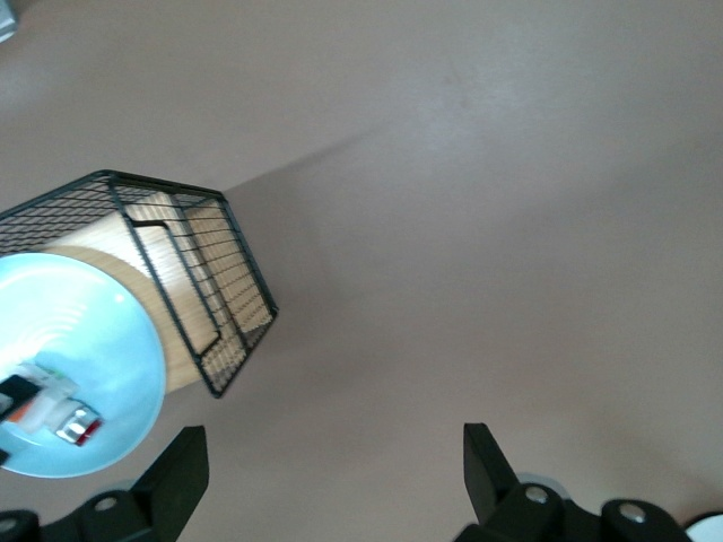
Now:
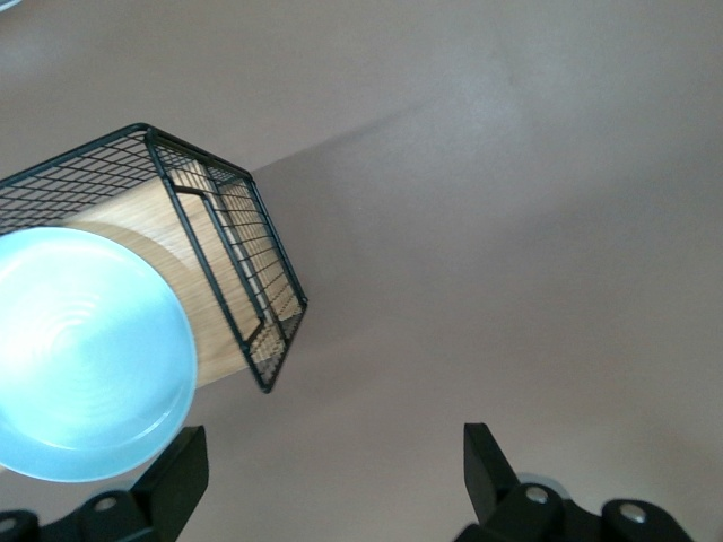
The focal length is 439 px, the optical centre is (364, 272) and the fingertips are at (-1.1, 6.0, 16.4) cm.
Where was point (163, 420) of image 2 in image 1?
[137, 421]
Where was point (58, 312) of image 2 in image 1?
[43, 325]
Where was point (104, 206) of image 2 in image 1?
[81, 232]
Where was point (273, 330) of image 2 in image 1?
[233, 341]
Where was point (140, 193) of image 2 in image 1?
[113, 221]
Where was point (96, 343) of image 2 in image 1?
[77, 353]
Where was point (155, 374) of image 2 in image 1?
[129, 380]
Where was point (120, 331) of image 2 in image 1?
[97, 342]
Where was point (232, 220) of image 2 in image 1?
[196, 243]
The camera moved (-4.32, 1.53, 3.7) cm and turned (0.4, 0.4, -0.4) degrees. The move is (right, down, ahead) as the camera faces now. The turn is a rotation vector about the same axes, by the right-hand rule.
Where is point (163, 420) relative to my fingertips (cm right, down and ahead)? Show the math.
Match in image 1: (137, 421)
Lens distortion: small
Corrected for the turn = (137, 421) rotated by (-0.4, -0.4, 0.4) degrees = (131, 423)
Disparity in x = 131 - 163 = -32 px
Pixels from centre = 131 - 364 = -233 px
Depth = (focal length * move right - pixels from centre * move ahead) / disparity = (439 * (-4.32) - (-233) * 3.7) / (-32) = (-1896.48 - (-862.1)) / (-32) = -1034.38 / (-32) = 32.3 cm
Right of the camera = (x - centre x) * depth / focal length = (163 - 364) * 32.3 / 439 = -14.8 cm
Down from the camera = (y - centre y) * depth / focal length = (420 - 272) * 32.3 / 439 = 10.9 cm
From the fingertips = (right, down, depth) - fingertips = (-14.8, 10.9, 32.3) - (-1.1, 6.0, 16.4) = (-13.7, 4.9, 15.9) cm
Between the fingers? no
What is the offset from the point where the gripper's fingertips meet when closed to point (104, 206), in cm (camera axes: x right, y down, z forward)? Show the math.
Match in image 1: (81, 232)
Lens distortion: small
Corrected for the turn = (81, 232) rotated by (-0.4, -0.4, 0.4) degrees = (77, 233)
Disparity in x = 77 - 104 = -27 px
Pixels from centre = 77 - 364 = -287 px
Depth = (focal length * move right - pixels from centre * move ahead) / disparity = (439 * (-4.32) - (-287) * 3.7) / (-27) = (-1896.48 - (-1061.9)) / (-27) = -834.58 / (-27) = 30.9 cm
Right of the camera ~ -18.5 cm
Down from the camera ~ -4.8 cm
From the fingertips = (right, down, depth) - fingertips = (-18.5, -4.8, 30.9) - (-1.1, 6.0, 16.4) = (-17.4, -10.8, 14.5) cm
Between the fingers? no
